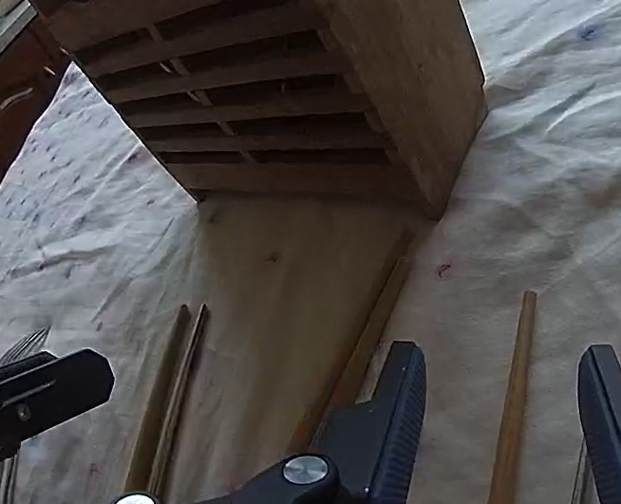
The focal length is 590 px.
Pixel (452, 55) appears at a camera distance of 190 mm.
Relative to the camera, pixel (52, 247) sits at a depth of 351 mm.
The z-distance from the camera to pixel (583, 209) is 165 mm.
